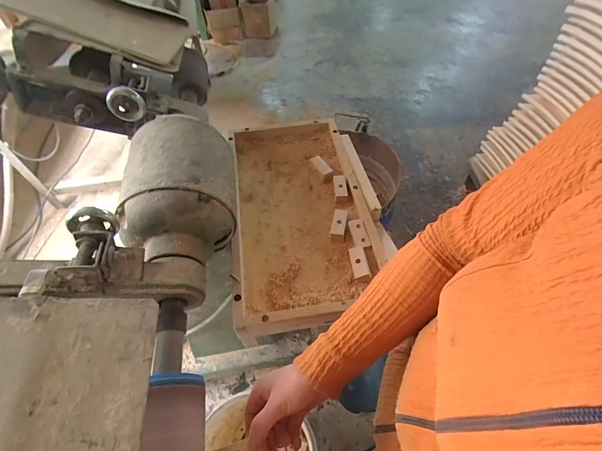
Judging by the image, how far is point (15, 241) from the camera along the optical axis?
1.57m

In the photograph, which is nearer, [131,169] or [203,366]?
[131,169]

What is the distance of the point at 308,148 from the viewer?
0.78m

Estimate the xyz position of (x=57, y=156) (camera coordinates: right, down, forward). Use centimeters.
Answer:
(-140.2, -40.1, 182.1)

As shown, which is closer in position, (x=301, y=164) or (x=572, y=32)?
(x=301, y=164)

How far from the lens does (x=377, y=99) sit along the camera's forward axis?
233.8 cm

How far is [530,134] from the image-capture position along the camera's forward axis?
1.34 m

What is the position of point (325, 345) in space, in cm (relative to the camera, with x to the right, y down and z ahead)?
(2.9, 14.0, 36.6)

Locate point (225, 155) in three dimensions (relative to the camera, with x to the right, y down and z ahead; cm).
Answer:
(-13.6, -12.6, 56.8)

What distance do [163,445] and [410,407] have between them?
9.57 inches

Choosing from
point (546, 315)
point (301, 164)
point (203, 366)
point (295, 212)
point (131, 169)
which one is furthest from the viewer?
point (203, 366)

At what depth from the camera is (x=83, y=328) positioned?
0.31 meters

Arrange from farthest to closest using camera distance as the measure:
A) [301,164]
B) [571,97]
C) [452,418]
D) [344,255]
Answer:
[571,97]
[301,164]
[344,255]
[452,418]

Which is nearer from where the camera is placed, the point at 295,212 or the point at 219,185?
the point at 219,185

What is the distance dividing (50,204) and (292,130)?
1.61 metres

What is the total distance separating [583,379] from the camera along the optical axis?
0.14 m

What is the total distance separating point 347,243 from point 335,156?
248mm

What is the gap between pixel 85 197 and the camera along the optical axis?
1824mm

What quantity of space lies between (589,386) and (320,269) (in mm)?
441

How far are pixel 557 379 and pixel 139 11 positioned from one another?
902 millimetres

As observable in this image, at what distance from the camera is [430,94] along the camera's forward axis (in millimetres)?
2377

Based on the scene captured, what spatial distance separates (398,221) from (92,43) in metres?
1.36

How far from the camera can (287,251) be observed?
0.59 meters
